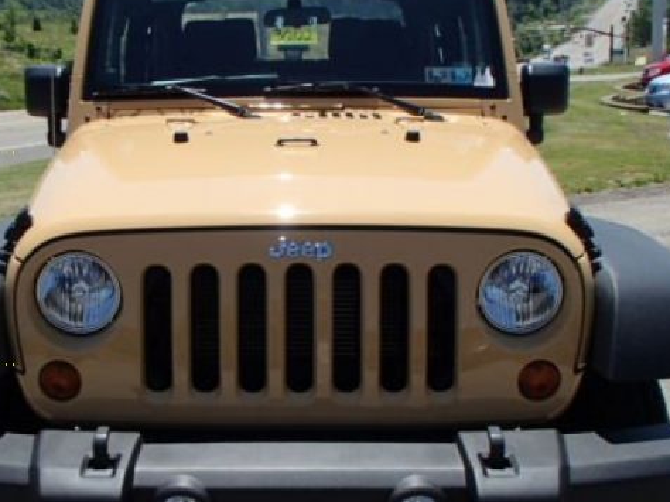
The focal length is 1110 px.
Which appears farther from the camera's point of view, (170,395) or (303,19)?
(303,19)

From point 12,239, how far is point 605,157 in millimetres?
11815

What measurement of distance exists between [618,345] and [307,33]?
1.96 metres

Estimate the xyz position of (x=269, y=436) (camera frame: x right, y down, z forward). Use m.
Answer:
(-0.16, 0.46, 2.73)

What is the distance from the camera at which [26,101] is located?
433cm

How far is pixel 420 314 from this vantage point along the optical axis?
2.65 meters

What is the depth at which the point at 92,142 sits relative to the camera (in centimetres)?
362

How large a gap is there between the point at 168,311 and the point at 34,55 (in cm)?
4801

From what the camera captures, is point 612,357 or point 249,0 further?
point 249,0

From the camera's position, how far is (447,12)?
425cm

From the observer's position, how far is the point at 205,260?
263 centimetres

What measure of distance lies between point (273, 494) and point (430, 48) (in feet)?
7.28

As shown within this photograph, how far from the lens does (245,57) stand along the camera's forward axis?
13.5 feet

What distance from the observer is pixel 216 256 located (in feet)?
8.64

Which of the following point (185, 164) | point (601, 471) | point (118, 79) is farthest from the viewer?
point (118, 79)

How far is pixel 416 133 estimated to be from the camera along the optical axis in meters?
3.46

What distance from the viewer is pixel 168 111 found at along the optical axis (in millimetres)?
3980

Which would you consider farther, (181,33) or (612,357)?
(181,33)

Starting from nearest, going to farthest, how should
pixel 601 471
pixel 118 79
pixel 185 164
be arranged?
pixel 601 471 → pixel 185 164 → pixel 118 79

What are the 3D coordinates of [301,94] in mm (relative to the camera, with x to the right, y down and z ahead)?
(-119, -559, 3978)

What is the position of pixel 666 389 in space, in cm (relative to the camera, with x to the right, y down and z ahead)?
(156, 65, 528)

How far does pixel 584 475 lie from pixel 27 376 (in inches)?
53.2

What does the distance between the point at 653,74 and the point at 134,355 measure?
25066mm
